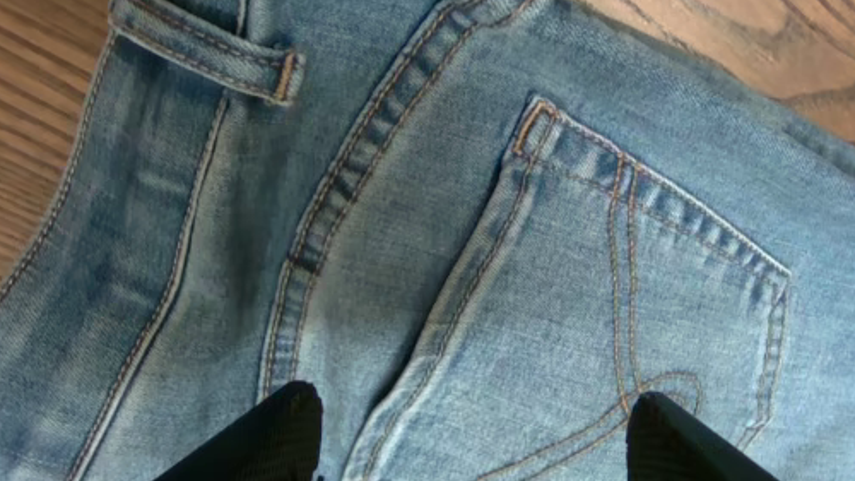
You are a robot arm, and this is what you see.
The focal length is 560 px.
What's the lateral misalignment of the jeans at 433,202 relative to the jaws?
I'd say 0.4 inches to the left.
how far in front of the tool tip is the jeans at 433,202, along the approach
The jeans at 433,202 is 2.1 inches ahead.
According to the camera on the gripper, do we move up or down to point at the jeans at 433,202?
It has to go up to point at the jeans at 433,202.
